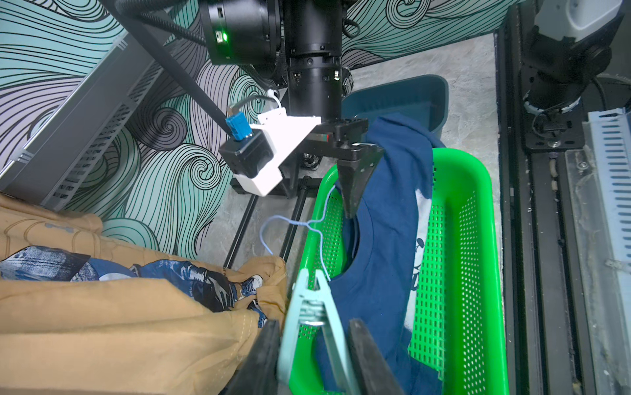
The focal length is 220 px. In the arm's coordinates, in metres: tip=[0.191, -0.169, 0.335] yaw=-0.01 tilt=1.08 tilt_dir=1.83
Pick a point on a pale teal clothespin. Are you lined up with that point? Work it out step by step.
Pale teal clothespin: at (307, 315)
Going straight down, the gripper lands at: (321, 328)
Error right in the image ≈ -0.008 m
Error up in the image ≈ 0.006 m
Image right, in the arm's axes = (cos(yaw), sin(yaw)) = (cos(-0.01), sin(-0.01)) = (1.000, -0.010)
Image up, in the arm's axes = (-sin(yaw), cos(yaw)) = (0.010, 1.000)
Move = error right × image right + error up × image up = -0.008 × (1.000, -0.010) + 0.006 × (0.010, 1.000) = (-0.008, 0.006) m
Goal = tip + move = (0.191, -0.169) + (-0.008, 0.006) = (0.183, -0.163) m
Distance to move = √((-0.008)² + 0.006²) = 0.010 m
Lined up (within 0.02 m)? 0.010 < 0.02, so yes
